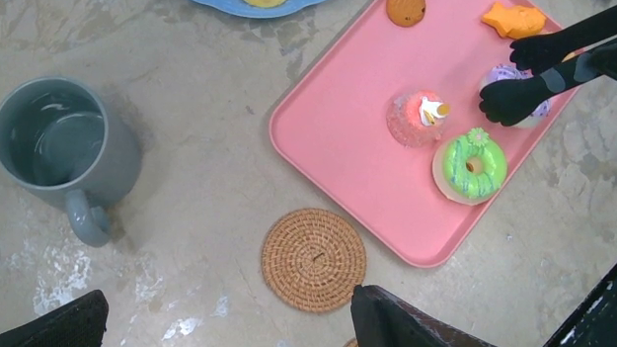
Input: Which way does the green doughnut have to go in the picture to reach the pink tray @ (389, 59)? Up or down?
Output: up
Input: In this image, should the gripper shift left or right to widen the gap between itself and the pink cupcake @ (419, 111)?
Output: left
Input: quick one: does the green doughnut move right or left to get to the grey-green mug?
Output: left
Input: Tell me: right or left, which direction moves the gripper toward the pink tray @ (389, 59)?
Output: right
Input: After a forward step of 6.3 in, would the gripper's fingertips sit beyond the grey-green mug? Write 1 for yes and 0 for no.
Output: 0
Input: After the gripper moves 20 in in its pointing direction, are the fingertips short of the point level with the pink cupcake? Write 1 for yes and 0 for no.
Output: 0
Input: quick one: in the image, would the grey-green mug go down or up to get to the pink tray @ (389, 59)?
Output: up
